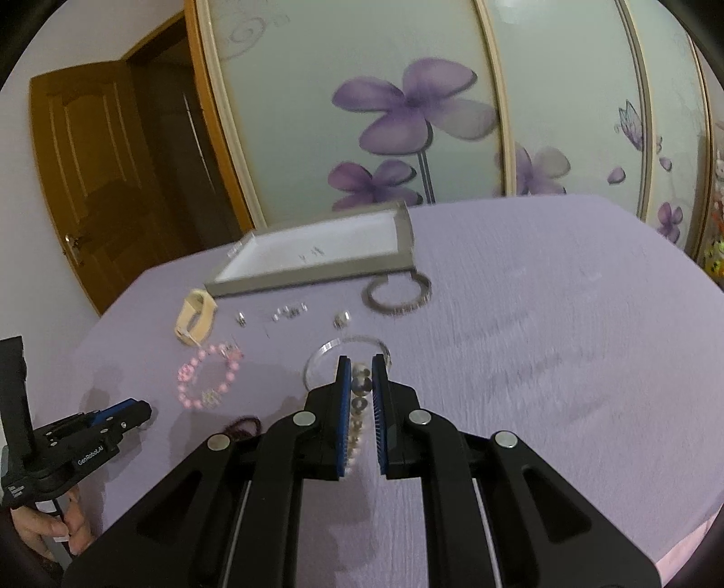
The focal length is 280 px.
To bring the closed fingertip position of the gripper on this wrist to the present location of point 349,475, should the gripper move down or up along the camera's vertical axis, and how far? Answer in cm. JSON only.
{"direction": "down", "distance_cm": 7.8}

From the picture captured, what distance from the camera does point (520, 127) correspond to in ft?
2.173

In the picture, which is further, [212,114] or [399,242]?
[212,114]

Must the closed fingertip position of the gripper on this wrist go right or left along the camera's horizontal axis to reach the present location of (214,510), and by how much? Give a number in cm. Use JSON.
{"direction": "left", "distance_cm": 3.2}

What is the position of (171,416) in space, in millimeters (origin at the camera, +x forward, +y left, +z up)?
(204, 184, -118)

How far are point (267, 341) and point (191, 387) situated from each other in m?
0.097

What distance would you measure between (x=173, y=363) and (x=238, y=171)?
69.7 centimetres

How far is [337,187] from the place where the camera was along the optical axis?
804mm

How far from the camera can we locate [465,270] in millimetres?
303

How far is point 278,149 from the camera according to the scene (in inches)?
28.96

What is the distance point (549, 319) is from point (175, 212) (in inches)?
82.93

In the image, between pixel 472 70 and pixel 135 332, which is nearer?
pixel 135 332

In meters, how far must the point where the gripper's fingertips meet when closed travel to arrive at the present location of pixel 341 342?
0.124

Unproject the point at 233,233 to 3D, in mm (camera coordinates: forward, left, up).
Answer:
(2497, 1260, 600)

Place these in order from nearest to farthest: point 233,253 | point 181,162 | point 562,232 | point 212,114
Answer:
point 562,232, point 233,253, point 212,114, point 181,162

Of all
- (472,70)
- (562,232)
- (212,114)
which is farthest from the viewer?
(212,114)

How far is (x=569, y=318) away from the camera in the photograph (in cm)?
20.7

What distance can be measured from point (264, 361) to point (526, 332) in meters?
0.240

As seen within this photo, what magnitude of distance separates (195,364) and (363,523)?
0.748ft

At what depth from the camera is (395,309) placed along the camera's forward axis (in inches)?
10.50

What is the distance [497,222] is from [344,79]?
0.592 meters

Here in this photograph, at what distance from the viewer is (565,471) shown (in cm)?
11.0

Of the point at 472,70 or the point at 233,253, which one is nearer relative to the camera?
the point at 233,253

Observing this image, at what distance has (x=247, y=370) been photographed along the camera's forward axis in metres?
0.242

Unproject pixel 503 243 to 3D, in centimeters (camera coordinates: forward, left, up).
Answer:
(33.4, -19.0, 6.8)

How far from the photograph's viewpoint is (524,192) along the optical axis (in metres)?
0.797

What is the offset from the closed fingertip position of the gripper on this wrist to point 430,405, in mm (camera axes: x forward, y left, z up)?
(51, -47, -42)
